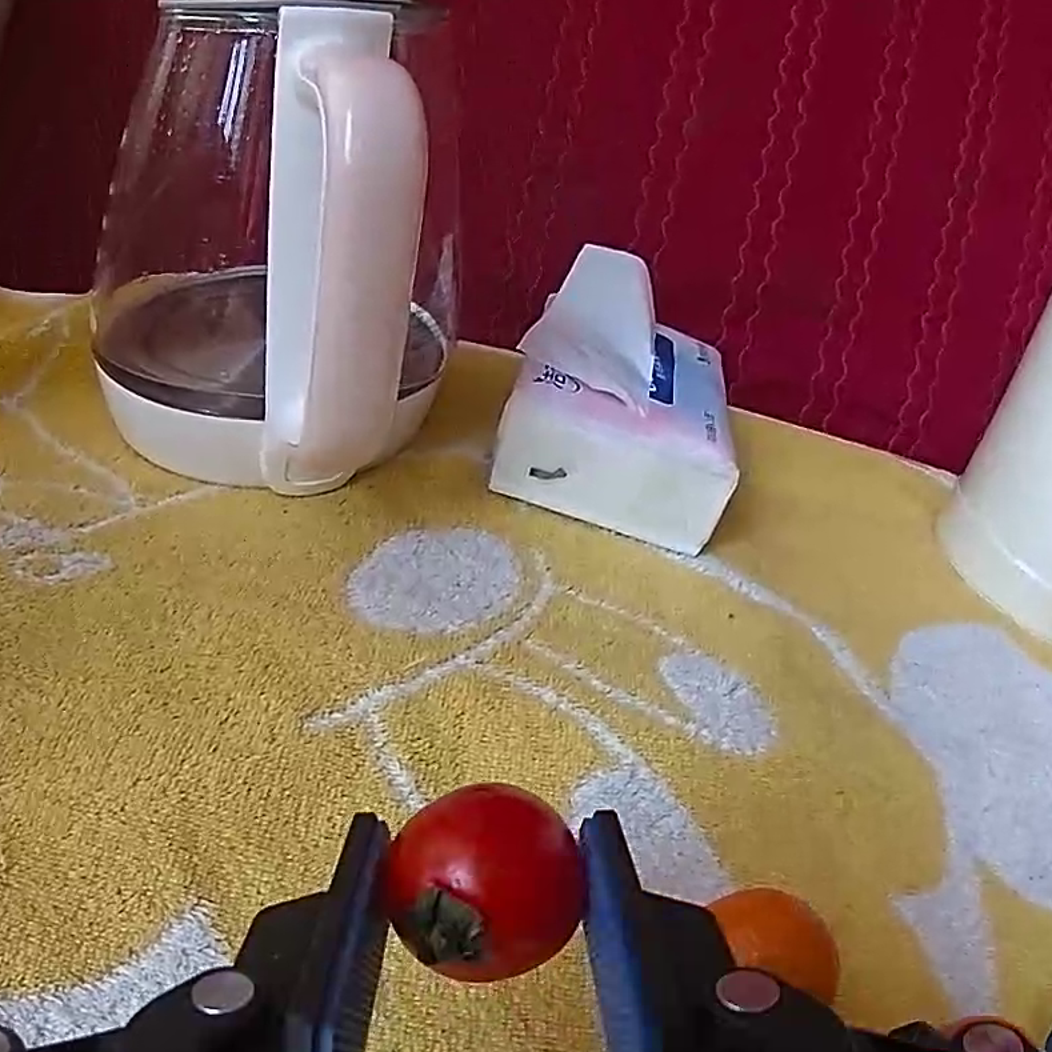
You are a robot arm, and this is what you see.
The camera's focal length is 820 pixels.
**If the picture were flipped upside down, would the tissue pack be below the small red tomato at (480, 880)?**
yes

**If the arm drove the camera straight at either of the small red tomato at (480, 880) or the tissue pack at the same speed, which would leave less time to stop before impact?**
the small red tomato

